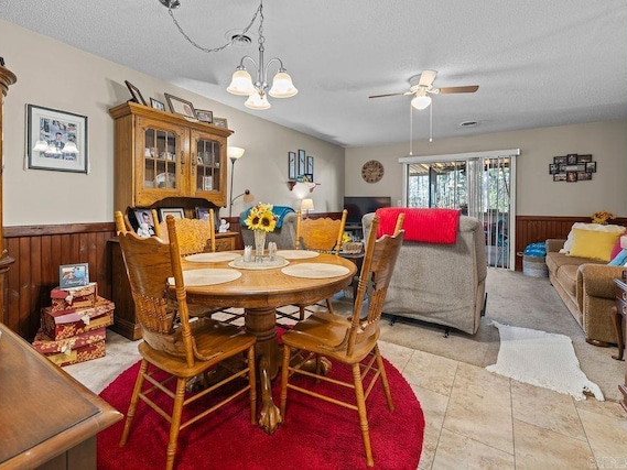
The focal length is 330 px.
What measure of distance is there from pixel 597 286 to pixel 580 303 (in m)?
0.41

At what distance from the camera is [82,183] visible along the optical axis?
9.09 ft

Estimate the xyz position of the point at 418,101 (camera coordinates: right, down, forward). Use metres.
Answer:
(1.05, -1.34, 3.38)

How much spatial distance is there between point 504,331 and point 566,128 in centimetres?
432

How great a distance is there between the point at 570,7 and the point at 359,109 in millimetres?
2467

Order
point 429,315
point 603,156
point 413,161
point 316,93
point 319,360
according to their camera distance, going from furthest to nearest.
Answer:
point 413,161 → point 603,156 → point 316,93 → point 429,315 → point 319,360

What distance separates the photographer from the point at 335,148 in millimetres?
6868

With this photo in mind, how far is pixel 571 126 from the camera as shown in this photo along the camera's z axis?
5372 mm

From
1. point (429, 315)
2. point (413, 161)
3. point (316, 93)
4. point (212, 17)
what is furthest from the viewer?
point (413, 161)

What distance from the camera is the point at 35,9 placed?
7.13 ft

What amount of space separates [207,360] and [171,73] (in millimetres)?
2937

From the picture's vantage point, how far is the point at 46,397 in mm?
609

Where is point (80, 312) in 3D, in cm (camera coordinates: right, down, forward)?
(-166, 55, 232)

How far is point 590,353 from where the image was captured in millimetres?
2442

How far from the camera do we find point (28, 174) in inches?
96.1

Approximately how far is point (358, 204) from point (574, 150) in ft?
11.7

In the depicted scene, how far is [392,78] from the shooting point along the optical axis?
3440 mm

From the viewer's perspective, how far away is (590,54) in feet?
9.75

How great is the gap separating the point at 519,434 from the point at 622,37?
3.11 metres

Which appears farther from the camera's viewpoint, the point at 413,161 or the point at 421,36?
the point at 413,161

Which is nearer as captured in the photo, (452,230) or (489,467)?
(489,467)

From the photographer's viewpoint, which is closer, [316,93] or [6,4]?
[6,4]

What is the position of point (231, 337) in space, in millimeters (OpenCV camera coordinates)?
(-396, 495, 1593)
